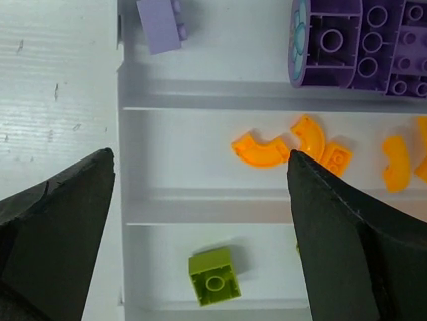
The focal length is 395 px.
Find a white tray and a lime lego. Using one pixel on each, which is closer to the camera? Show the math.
White tray: at (124, 73), depth ≈ 25.2 cm
Lime lego: at (216, 276), depth ≈ 28.8 cm
Compare the depths: 25.2 < 28.8
Closer: white tray
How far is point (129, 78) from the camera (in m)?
0.264
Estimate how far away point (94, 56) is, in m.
0.264
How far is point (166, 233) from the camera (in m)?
0.300
